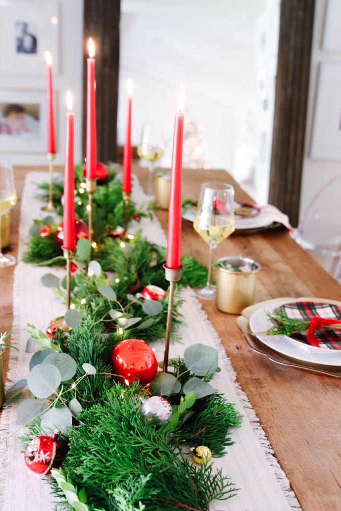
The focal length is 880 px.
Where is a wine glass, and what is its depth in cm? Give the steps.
Location: (213, 224)
Opposite edges: (206, 299), (217, 183)
Apparent size = √((217 - 206)² + (299 - 183)²) = 117 px
Physical size ≈ 22.8 cm
Distance from the camera = focal length × physical size / apparent size = 880 × 22.8 / 117 = 171.5 cm
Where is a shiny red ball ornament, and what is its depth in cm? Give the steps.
Location: (134, 361)
Opposite edges: (114, 347), (154, 377)
Apparent size = √((154 - 114)² + (377 - 347)²) = 50 px
Physical size ≈ 7.4 cm
Distance from the camera = focal length × physical size / apparent size = 880 × 7.4 / 50 = 130.2 cm
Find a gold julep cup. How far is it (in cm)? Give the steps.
Location: (235, 283)
Opposite edges: (229, 313), (240, 255)
Apparent size = √((240 - 229)² + (313 - 255)²) = 59 px
Physical size ≈ 10.9 cm
Distance from the camera = focal length × physical size / apparent size = 880 × 10.9 / 59 = 162.6 cm
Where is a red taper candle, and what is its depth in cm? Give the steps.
Location: (176, 192)
Opposite edges: (172, 269), (181, 86)
Apparent size = √((181 - 172)² + (269 - 86)²) = 183 px
Physical size ≈ 25.6 cm
Distance from the camera = focal length × physical size / apparent size = 880 × 25.6 / 183 = 123.1 cm
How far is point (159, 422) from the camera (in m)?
1.202
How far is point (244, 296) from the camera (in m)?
1.628
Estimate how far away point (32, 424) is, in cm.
124.1
